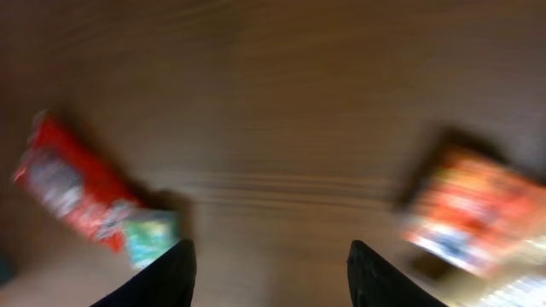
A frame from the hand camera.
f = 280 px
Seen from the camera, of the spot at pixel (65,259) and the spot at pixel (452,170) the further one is the spot at pixel (65,259).
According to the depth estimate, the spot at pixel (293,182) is 25.0 cm from the camera.
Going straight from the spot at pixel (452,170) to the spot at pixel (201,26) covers 21.9 cm.
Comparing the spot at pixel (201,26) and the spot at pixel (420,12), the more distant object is the spot at pixel (201,26).
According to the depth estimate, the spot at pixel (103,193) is 31.8 cm from the camera.
